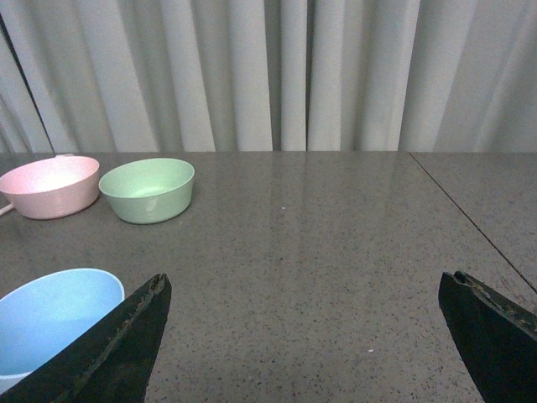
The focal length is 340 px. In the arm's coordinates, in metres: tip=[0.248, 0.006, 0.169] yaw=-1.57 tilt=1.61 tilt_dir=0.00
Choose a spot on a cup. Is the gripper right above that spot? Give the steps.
Cup: at (49, 311)
Going straight down, the gripper lands: below the image
Error right in the image ≈ -0.154 m
Error up in the image ≈ 0.080 m
Image right, in the arm's axes = (cos(yaw), sin(yaw)) = (cos(-1.57), sin(-1.57)) = (0.001, -1.000)
Image up, in the arm's axes = (-sin(yaw), cos(yaw)) = (1.000, 0.001)
Move = error right × image right + error up × image up = -0.154 × (0.001, -1.000) + 0.080 × (1.000, 0.001) = (0.080, 0.154) m
New position = tip + move = (0.248, 0.006) + (0.080, 0.154) = (0.328, 0.160) m
Distance to move = √(0.080² + 0.154²) = 0.174 m
Lined up (within 0.02 m)? 0.174 ≥ 0.02, so no
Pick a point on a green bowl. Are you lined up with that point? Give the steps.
Green bowl: at (143, 199)
Going straight down, the gripper lands: below the image
Error right in the image ≈ -0.155 m
Error up in the image ≈ 0.260 m
Image right, in the arm's axes = (cos(yaw), sin(yaw)) = (cos(-1.57), sin(-1.57)) = (0.001, -1.000)
Image up, in the arm's axes = (-sin(yaw), cos(yaw)) = (1.000, 0.001)
Move = error right × image right + error up × image up = -0.155 × (0.001, -1.000) + 0.260 × (1.000, 0.001) = (0.260, 0.155) m
New position = tip + move = (0.248, 0.006) + (0.260, 0.155) = (0.508, 0.161) m
Distance to move = √(0.260² + 0.155²) = 0.303 m
Lined up (within 0.02 m)? 0.303 ≥ 0.02, so no
